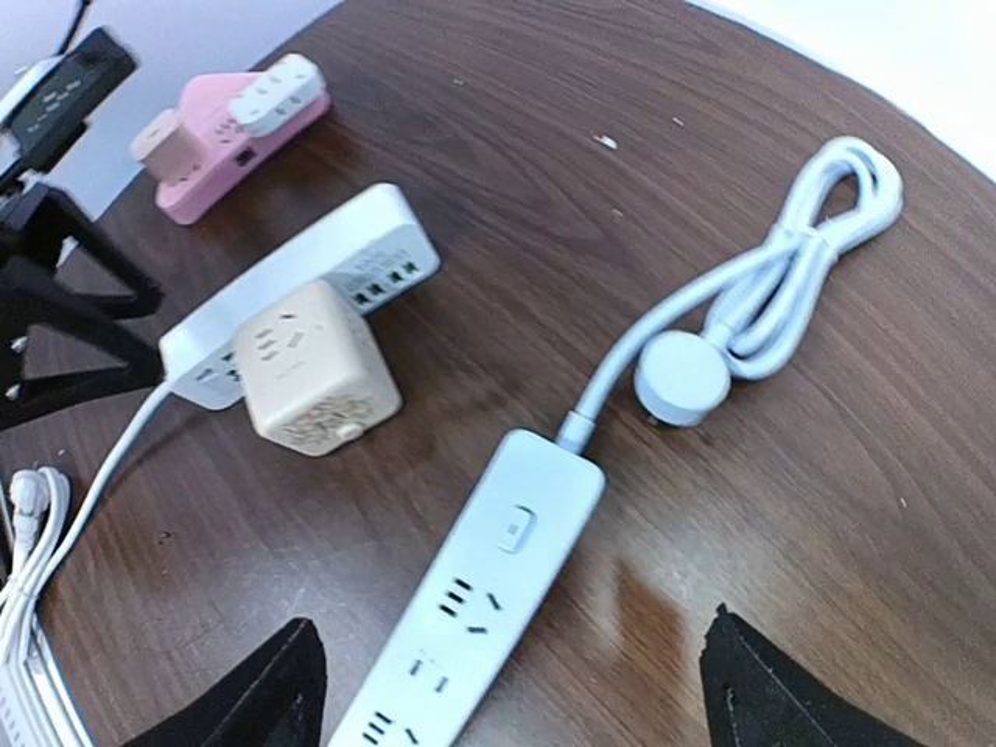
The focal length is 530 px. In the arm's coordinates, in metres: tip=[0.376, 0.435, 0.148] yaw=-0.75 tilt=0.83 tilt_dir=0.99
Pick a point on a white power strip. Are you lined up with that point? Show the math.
White power strip: pixel (517, 529)
Where the gripper would land, going straight down: (570, 613)
Gap right in the picture: about -0.016 m
Gap up in the picture: about 0.035 m
Picture right, in the arm's axes = (cos(yaw), sin(yaw)) = (cos(-0.75), sin(-0.75)) = (0.732, -0.682)
Picture up, in the arm's axes = (-sin(yaw), cos(yaw)) = (0.682, 0.732)
Move = gap right * picture right + gap up * picture up = -0.016 * (0.732, -0.682) + 0.035 * (0.682, 0.732) = (0.012, 0.037) m
New position = tip + move = (0.376, 0.435) + (0.012, 0.037) = (0.388, 0.472) m
Length of the move = sqrt(0.012^2 + 0.037^2) = 0.039 m
Lined up (within 0.02 m)? 0.039 >= 0.02, so no
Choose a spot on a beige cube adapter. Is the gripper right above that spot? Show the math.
Beige cube adapter: pixel (319, 388)
Where the gripper would land, going straight down: (570, 613)
Gap right in the picture: about -0.093 m
Gap up in the picture: about 0.091 m
Picture right, in the arm's axes = (cos(yaw), sin(yaw)) = (cos(-0.75), sin(-0.75)) = (0.732, -0.682)
Picture up, in the arm's axes = (-sin(yaw), cos(yaw)) = (0.682, 0.732)
Move = gap right * picture right + gap up * picture up = -0.093 * (0.732, -0.682) + 0.091 * (0.682, 0.732) = (-0.006, 0.130) m
New position = tip + move = (0.376, 0.435) + (-0.006, 0.130) = (0.370, 0.565) m
Length of the move = sqrt((-0.006)^2 + 0.130^2) = 0.130 m
Lined up (within 0.02 m)? 0.130 >= 0.02, so no
